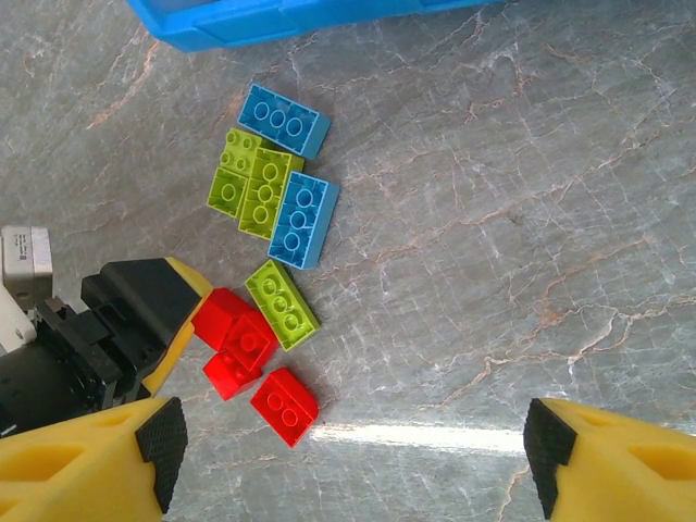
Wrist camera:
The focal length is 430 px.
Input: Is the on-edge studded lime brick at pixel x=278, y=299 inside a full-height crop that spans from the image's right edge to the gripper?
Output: no
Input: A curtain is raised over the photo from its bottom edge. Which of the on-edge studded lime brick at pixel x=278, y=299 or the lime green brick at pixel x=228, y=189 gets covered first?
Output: the on-edge studded lime brick
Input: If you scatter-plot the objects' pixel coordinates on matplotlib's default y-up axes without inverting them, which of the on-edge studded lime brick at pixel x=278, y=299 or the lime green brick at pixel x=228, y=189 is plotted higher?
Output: the on-edge studded lime brick
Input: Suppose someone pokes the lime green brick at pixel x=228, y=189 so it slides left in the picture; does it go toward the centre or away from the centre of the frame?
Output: away from the centre
